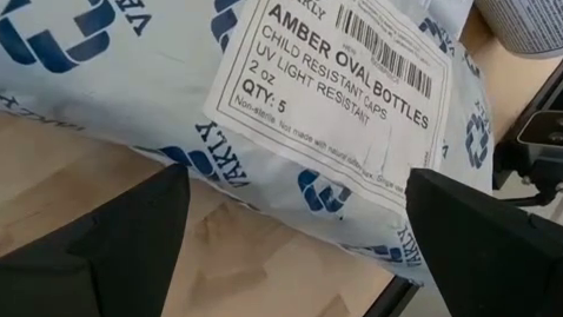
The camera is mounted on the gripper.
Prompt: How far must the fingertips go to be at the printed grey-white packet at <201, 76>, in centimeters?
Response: 4.1 centimeters.

